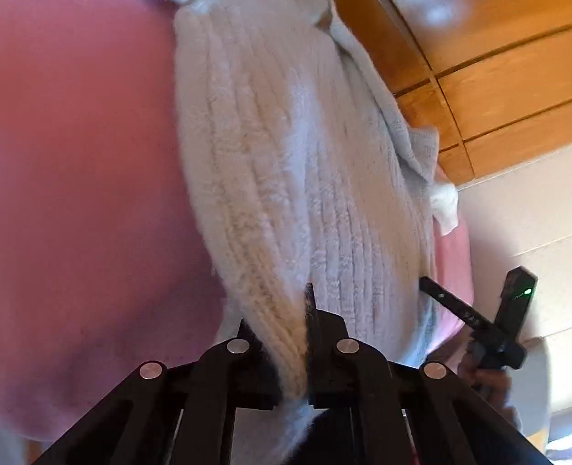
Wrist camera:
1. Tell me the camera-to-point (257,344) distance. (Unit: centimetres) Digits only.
8.3
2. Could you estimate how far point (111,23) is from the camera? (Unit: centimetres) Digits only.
11.0
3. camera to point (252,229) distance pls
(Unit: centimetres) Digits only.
11.0
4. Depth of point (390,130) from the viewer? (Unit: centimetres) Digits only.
34.8
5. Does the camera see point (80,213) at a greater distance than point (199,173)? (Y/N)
N
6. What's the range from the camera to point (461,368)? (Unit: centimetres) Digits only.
26.2
